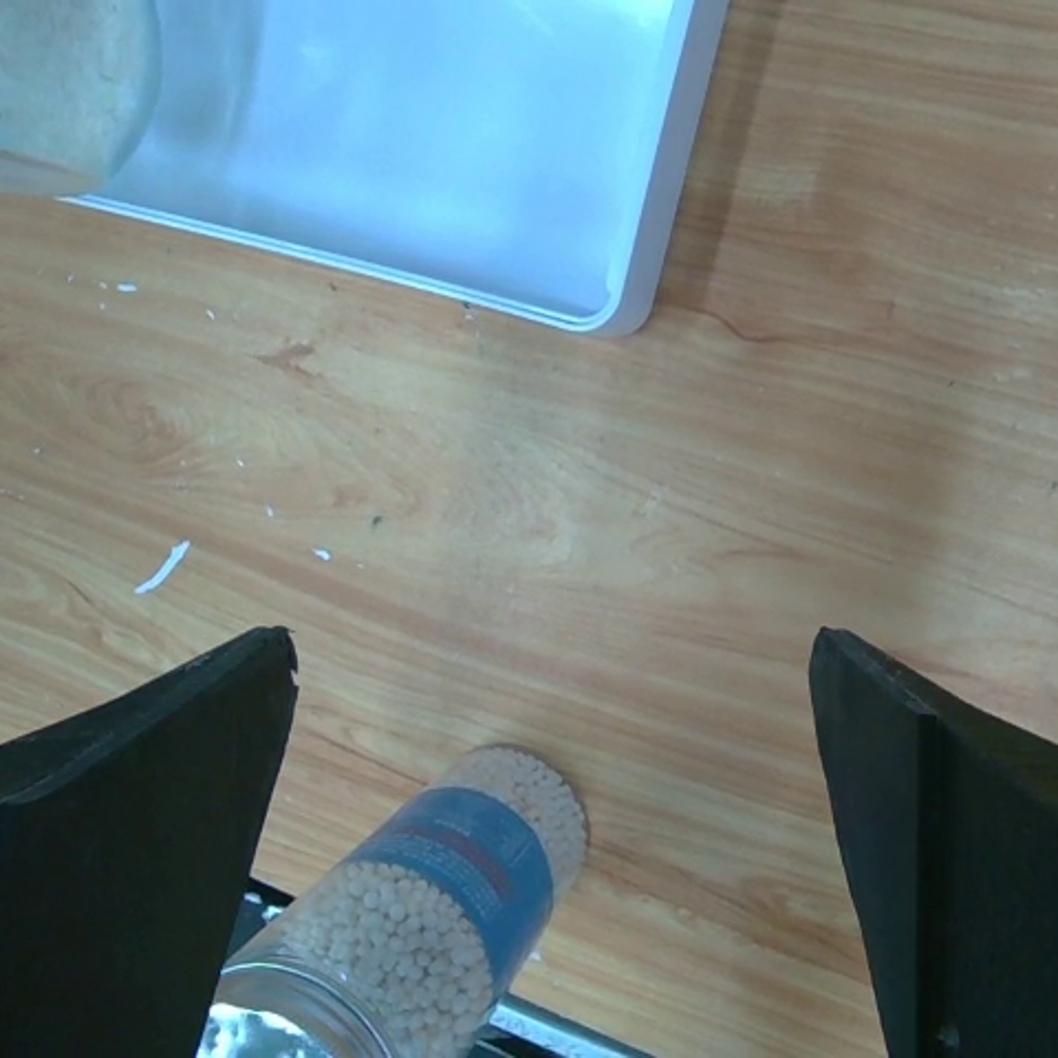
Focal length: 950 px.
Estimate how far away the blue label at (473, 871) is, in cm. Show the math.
Physical size ≈ 5.3 cm
Edges: (402, 809), (541, 931)
Size in the image = √((541 − 402)² + (931 − 809)²) = 185 px
Distance = focal length × physical size ÷ size in the image = 950 × 5.3 ÷ 185 = 27.2 cm
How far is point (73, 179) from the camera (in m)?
0.269
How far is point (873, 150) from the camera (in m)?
0.272
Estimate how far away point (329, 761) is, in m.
0.355
